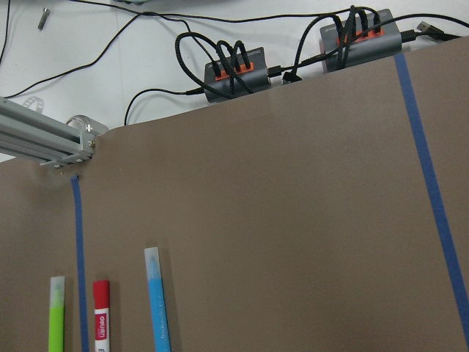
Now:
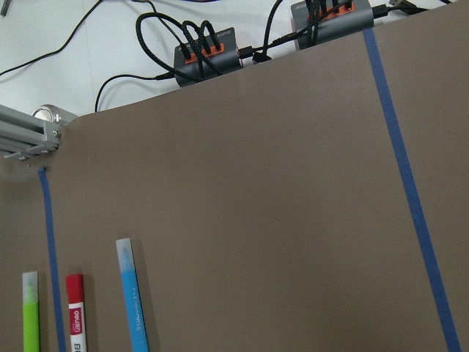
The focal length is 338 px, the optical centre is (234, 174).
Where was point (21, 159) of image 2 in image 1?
[56, 167]
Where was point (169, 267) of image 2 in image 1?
[195, 277]
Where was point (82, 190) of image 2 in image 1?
[113, 198]
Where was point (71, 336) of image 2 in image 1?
[95, 342]
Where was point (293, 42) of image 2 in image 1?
[321, 63]
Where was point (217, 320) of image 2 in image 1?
[241, 332]
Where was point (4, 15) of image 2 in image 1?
[40, 28]
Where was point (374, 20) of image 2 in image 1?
[402, 45]
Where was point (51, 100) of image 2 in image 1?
[82, 111]
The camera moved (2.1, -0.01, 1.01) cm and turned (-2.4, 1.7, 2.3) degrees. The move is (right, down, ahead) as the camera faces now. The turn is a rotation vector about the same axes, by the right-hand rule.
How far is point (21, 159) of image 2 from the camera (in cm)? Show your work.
Same point in image 1: (56, 167)
Lens distortion: small
With the camera's turn undone = (56, 167) rotated by (2.4, -1.7, -2.3) degrees = (42, 160)
Shift in x = 42 - 21 = 21 px
Pixels from centre = 42 - 234 = -192 px
Depth = (focal length * move right - pixels from centre * move ahead) / shift = (338 * 2.1 - (-192) * 1.01) / 21 = (709.8 - (-193.92)) / 21 = 903.72 / 21 = 43.0 cm
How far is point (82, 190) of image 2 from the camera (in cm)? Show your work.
Same point in image 1: (113, 198)
Lens distortion: small
With the camera's turn undone = (113, 198) rotated by (2.4, -1.7, -2.3) degrees = (103, 189)
Shift in x = 103 - 82 = 21 px
Pixels from centre = 103 - 234 = -131 px
Depth = (focal length * move right - pixels from centre * move ahead) / shift = (338 * 2.1 - (-131) * 1.01) / 21 = (709.8 - (-132.31)) / 21 = 842.11 / 21 = 40.1 cm
